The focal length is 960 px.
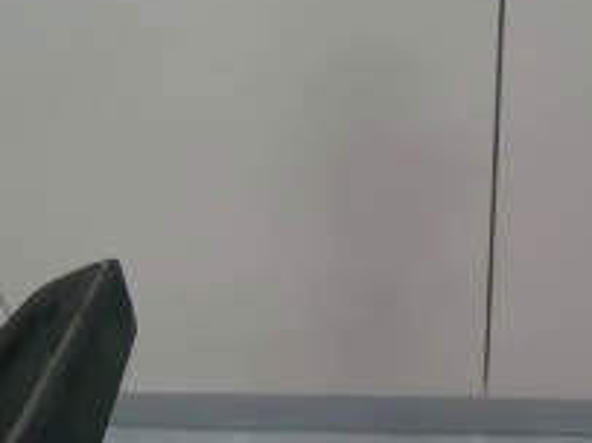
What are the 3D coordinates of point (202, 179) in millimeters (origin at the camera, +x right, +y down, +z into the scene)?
(-68, -30, 745)

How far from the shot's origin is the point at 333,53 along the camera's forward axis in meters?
0.67

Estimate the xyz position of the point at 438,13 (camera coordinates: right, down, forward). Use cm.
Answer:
(9.5, -13.5, 63.7)

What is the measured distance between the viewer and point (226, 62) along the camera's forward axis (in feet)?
2.23

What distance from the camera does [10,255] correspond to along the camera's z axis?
2.665 ft

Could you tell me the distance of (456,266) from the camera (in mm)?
771

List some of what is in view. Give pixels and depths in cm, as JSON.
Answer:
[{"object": "double cabinet doors", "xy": [508, 56], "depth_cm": 64.9}]

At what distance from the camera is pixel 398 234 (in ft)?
2.48

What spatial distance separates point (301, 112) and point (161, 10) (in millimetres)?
115

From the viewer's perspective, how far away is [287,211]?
29.66 inches

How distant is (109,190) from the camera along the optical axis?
76.0 centimetres

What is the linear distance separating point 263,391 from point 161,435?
18.0cm

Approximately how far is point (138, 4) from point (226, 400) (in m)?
0.45

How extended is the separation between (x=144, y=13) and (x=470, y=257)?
0.31m

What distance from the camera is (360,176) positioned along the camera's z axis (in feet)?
2.38
